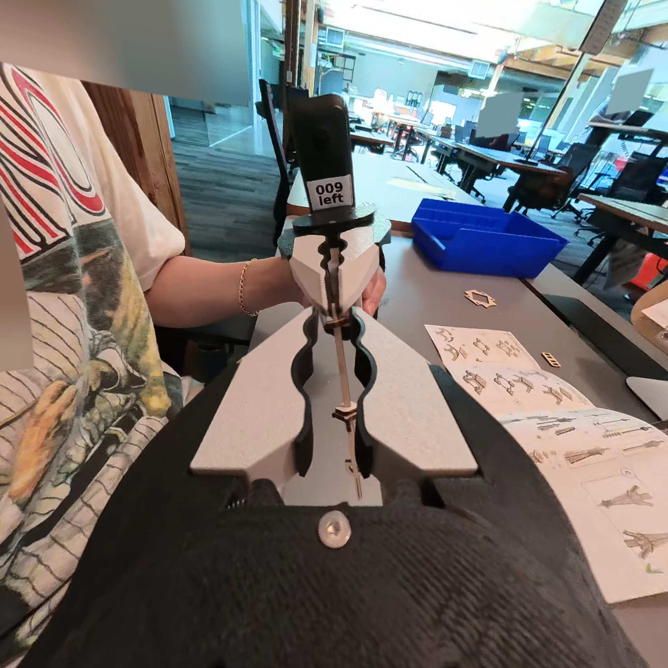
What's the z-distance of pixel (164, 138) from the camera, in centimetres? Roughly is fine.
71 cm or so.
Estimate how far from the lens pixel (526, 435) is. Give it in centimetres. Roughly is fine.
The camera is 30 cm from pixel (526, 435).
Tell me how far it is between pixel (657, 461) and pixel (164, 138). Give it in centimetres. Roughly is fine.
Close to 106 cm.
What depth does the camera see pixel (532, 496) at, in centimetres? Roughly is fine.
Roughly 6 cm.
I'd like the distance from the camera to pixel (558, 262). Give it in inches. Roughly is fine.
The camera is 118 in from pixel (558, 262).
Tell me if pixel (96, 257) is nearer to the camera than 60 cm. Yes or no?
yes
